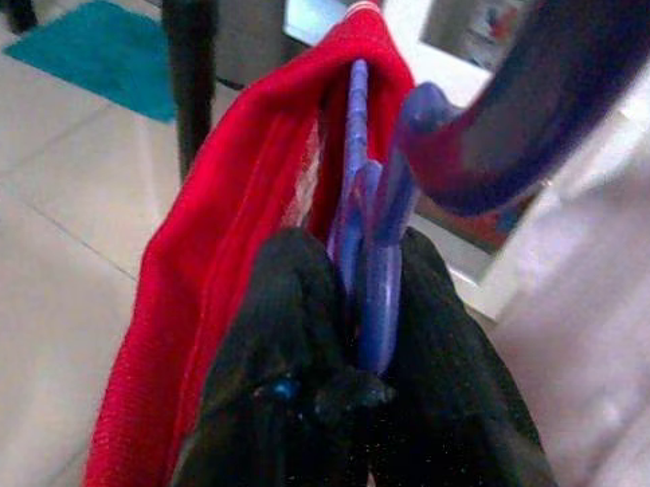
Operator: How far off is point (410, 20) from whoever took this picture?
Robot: I'd estimate 67.8 cm.
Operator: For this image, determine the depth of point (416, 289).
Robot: Somewhere near 6.9 cm.
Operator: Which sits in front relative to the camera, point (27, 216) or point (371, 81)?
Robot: That's point (371, 81).
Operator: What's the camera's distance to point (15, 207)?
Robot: Approximately 99.7 cm.
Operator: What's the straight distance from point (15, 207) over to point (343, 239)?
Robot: I get 109.7 cm.
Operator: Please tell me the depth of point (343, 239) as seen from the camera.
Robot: Its depth is about 8.0 cm.
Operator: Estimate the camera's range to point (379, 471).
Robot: Somewhere near 6.4 cm.
